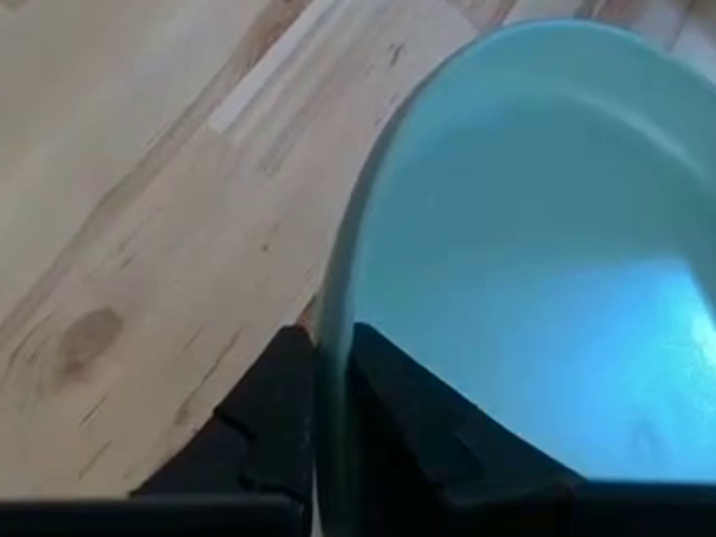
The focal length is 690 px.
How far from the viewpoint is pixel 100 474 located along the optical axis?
0.856ft

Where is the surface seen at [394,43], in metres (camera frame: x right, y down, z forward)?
(0.018, -0.119, 0.365)

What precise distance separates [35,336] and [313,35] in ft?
0.651

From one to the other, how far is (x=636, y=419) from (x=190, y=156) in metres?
0.209

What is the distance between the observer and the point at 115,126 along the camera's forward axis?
29.0 centimetres

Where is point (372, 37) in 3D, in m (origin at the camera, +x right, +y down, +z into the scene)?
(0.007, -0.121, 0.360)

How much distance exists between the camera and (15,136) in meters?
0.270

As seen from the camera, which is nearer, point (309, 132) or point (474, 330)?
point (474, 330)

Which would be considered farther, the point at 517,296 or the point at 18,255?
the point at 18,255

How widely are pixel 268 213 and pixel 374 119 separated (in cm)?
7.9

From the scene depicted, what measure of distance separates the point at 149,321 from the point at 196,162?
7.5 centimetres

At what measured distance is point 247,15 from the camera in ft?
1.083

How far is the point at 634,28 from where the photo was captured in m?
0.446

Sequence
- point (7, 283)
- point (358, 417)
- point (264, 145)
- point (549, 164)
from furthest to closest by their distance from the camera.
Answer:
point (264, 145), point (7, 283), point (549, 164), point (358, 417)

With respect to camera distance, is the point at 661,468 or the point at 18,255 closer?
the point at 661,468

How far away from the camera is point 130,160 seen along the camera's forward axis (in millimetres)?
290

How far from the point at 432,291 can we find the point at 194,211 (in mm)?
186

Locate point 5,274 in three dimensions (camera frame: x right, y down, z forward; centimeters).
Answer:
(-14.0, 0.3, 25.8)

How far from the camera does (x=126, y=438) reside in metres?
0.268

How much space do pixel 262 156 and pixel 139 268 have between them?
0.080 m

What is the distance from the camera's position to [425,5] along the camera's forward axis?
1.245ft

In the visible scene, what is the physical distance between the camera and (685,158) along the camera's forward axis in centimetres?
19.4

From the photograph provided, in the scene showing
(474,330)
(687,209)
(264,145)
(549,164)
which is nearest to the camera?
(474,330)
